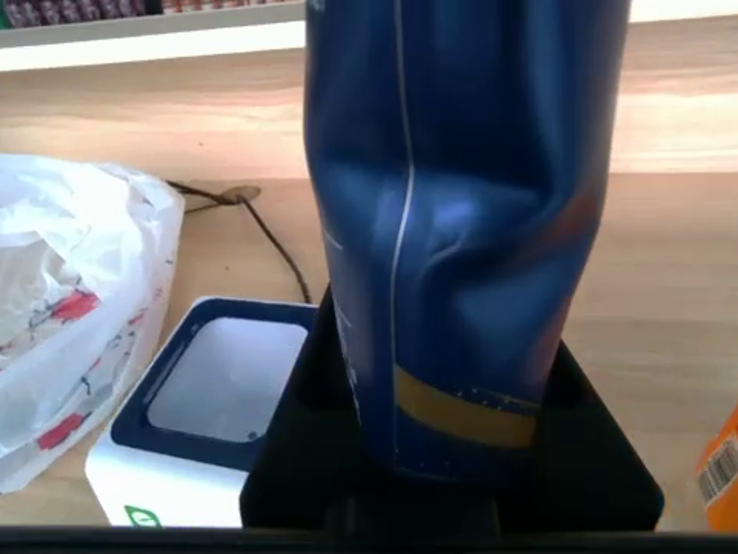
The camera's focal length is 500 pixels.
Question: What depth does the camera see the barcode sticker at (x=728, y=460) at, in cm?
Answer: 19.4

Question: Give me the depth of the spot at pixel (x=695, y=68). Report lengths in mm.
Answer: 412

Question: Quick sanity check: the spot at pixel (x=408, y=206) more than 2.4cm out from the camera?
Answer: yes

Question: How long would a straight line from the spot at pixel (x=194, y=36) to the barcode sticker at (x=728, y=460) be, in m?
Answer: 0.437

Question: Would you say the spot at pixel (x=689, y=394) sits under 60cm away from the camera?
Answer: yes

